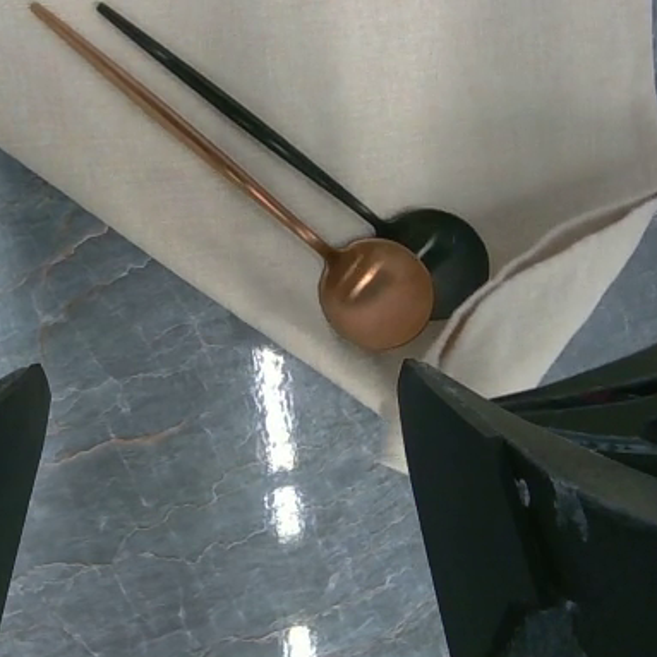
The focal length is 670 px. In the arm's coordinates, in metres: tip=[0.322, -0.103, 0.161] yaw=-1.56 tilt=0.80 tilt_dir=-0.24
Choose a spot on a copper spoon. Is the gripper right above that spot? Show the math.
Copper spoon: pixel (374, 285)
Spot straight below the gripper: (142, 303)
Error right in the picture ~ 0.102 m
Error up in the picture ~ 0.007 m
Picture right, in the arm's axes = (cos(yaw), sin(yaw)) = (cos(-1.56), sin(-1.56)) = (0.011, -1.000)
Picture up, in the arm's axes = (-sin(yaw), cos(yaw)) = (1.000, 0.011)
Move = error right * picture right + error up * picture up = 0.102 * (0.011, -1.000) + 0.007 * (1.000, 0.011) = (0.008, -0.102) m
Goal = tip + move = (0.322, -0.103) + (0.008, -0.102) = (0.330, -0.205) m
Length of the move = sqrt(0.008**2 + (-0.102)**2) = 0.102 m
Lined up (within 0.02 m)? 0.102 >= 0.02, so no
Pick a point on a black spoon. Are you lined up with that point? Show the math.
Black spoon: pixel (438, 235)
Spot straight below the gripper: (142, 303)
Error right in the picture ~ 0.133 m
Error up in the picture ~ 0.029 m
Picture right, in the arm's axes = (cos(yaw), sin(yaw)) = (cos(-1.56), sin(-1.56)) = (0.011, -1.000)
Picture up, in the arm's axes = (-sin(yaw), cos(yaw)) = (1.000, 0.011)
Move = error right * picture right + error up * picture up = 0.133 * (0.011, -1.000) + 0.029 * (1.000, 0.011) = (0.030, -0.133) m
Goal = tip + move = (0.322, -0.103) + (0.030, -0.133) = (0.352, -0.236) m
Length of the move = sqrt(0.030**2 + (-0.133)**2) = 0.136 m
Lined up (within 0.02 m)? 0.136 >= 0.02, so no
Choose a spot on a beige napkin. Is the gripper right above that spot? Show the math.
Beige napkin: pixel (443, 38)
Spot straight below the gripper: (142, 303)
Error right in the picture ~ 0.141 m
Error up in the picture ~ 0.119 m
Picture right, in the arm's axes = (cos(yaw), sin(yaw)) = (cos(-1.56), sin(-1.56)) = (0.011, -1.000)
Picture up, in the arm's axes = (-sin(yaw), cos(yaw)) = (1.000, 0.011)
Move = error right * picture right + error up * picture up = 0.141 * (0.011, -1.000) + 0.119 * (1.000, 0.011) = (0.121, -0.140) m
Goal = tip + move = (0.322, -0.103) + (0.121, -0.140) = (0.443, -0.243) m
Length of the move = sqrt(0.121**2 + (-0.140)**2) = 0.185 m
Lined up (within 0.02 m)? 0.185 >= 0.02, so no
